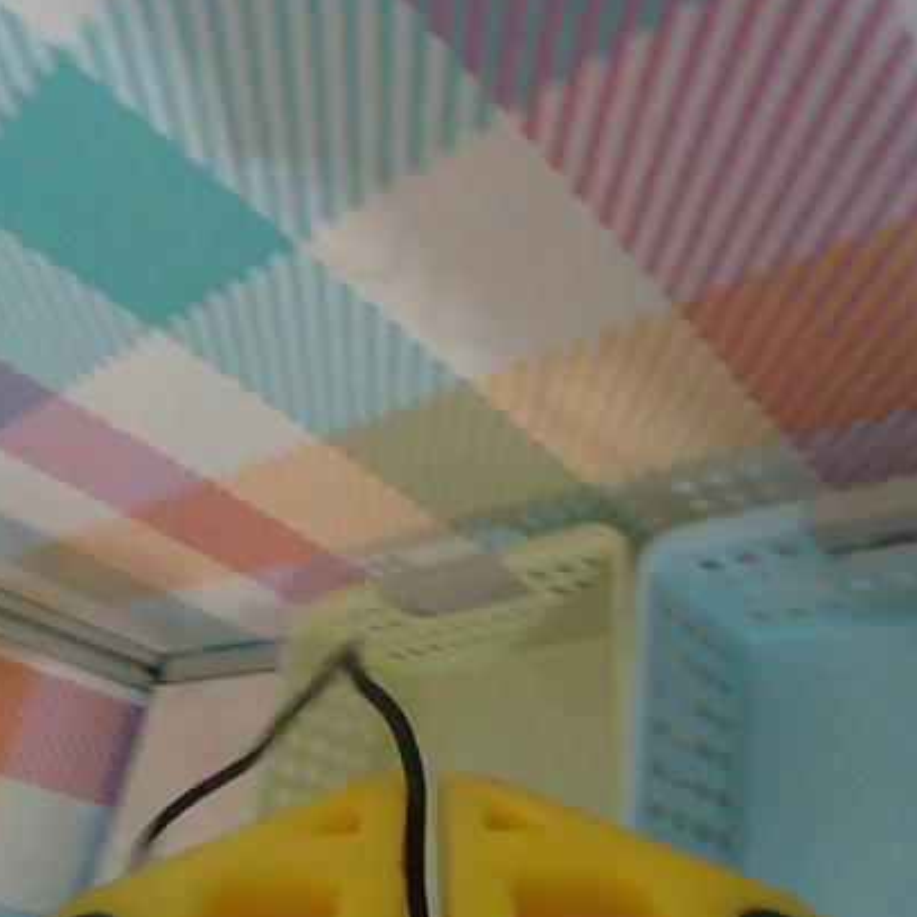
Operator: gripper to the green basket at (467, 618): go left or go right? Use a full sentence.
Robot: With the gripper as reference, the green basket at (467, 618) sits to the right.
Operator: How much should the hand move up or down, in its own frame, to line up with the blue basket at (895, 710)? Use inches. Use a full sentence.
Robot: The up/down offset of the blue basket at (895, 710) from the tool axis, in the end effector's frame, is 5.9 in down.
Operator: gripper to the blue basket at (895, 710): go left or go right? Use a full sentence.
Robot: With the gripper as reference, the blue basket at (895, 710) sits to the right.
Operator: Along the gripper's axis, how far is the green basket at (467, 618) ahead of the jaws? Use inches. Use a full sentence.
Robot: Looking down the gripper's axis, the fingertips are behind the green basket at (467, 618) by 12.1 in.
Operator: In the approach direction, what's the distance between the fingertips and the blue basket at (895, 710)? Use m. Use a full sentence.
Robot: Only counting the approach direction, the blue basket at (895, 710) is forward of the fingertip plane by 0.192 m.
